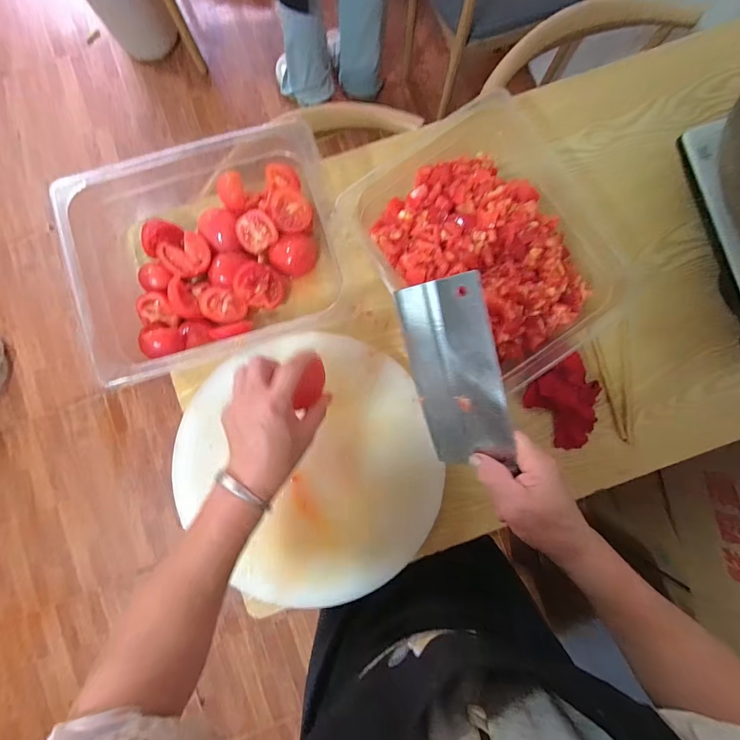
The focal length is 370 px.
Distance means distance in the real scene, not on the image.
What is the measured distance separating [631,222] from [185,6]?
1.818m

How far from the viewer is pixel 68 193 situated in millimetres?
435

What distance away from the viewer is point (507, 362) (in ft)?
1.643

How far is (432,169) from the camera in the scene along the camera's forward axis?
49.0 centimetres

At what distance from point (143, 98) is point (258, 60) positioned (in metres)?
0.425

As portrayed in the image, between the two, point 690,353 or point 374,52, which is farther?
point 374,52

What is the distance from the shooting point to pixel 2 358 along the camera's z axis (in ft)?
4.025

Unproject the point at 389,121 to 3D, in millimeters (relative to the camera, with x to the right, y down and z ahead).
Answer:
(31, -394, 586)

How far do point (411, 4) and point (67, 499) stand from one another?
187.2cm

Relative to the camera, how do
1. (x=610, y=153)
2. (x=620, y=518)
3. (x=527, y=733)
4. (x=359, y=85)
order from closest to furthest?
(x=527, y=733), (x=610, y=153), (x=620, y=518), (x=359, y=85)

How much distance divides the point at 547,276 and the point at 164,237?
1.689 feet

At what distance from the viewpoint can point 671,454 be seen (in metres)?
0.547

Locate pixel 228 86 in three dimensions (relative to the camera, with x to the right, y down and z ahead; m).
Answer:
(-0.504, -1.009, 1.319)

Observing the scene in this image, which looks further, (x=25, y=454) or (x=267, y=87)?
(x=267, y=87)

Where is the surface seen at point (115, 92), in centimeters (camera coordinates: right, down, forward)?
(-89.0, -97.2, 129.7)

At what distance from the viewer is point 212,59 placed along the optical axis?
1.326 metres

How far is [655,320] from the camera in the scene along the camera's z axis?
1.760 feet

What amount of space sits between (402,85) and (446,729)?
5.358 ft

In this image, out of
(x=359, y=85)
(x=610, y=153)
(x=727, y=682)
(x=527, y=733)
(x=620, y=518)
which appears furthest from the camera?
(x=359, y=85)

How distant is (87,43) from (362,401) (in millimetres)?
1767

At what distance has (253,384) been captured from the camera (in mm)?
367

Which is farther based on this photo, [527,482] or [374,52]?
[374,52]

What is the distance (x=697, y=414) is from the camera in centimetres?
55.3
